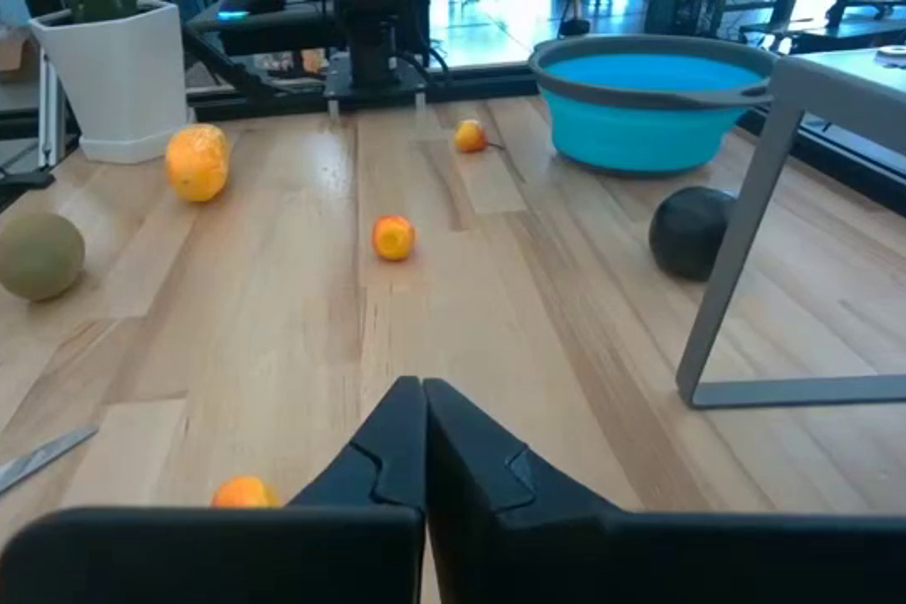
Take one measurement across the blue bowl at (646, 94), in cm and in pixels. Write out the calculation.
Physical size: about 15.1 cm
Edges: (547, 104), (752, 104)
Apparent size = 752 - 547 = 205 px
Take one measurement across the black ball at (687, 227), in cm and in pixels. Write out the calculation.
Physical size: about 5.6 cm
Edges: (672, 275), (701, 187)
Apparent size = sqrt((701 - 672)^2 + (275 - 187)^2) = 93 px
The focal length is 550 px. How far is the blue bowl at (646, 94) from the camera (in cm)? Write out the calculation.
Depth = focal length * physical size / apparent size = 550 * 15.1 / 205 = 40.5 cm
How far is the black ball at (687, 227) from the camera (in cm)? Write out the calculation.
Depth = focal length * physical size / apparent size = 550 * 5.6 / 93 = 33.1 cm
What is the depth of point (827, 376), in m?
0.267
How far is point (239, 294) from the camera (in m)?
0.363
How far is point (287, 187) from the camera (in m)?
0.500
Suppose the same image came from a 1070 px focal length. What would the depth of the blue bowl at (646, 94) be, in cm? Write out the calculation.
Depth = focal length * physical size / apparent size = 1070 * 15.1 / 205 = 78.8 cm
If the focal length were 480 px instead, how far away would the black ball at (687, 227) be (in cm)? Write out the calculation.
Depth = focal length * physical size / apparent size = 480 * 5.6 / 93 = 28.9 cm
